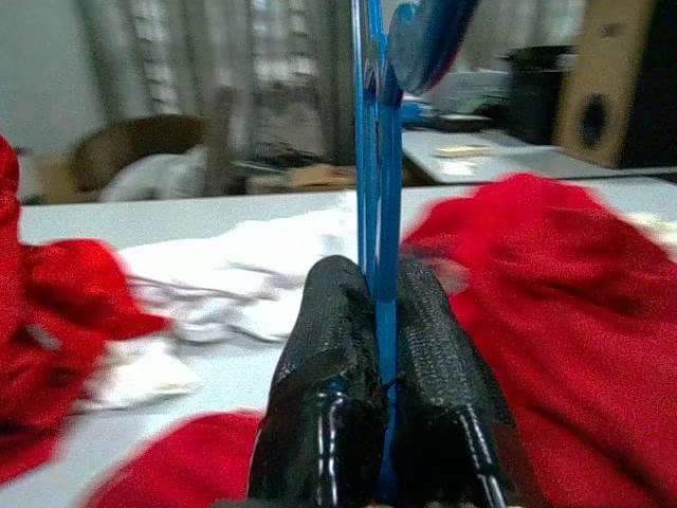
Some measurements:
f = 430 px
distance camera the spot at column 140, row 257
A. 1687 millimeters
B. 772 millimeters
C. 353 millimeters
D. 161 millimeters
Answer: C
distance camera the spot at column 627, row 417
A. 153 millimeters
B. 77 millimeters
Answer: A
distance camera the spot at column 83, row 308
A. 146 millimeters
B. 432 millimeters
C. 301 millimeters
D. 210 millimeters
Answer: C
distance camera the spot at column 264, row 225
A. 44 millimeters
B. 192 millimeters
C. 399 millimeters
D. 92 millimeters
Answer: C
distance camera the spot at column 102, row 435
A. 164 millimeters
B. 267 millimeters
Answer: B
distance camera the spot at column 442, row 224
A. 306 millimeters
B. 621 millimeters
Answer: A
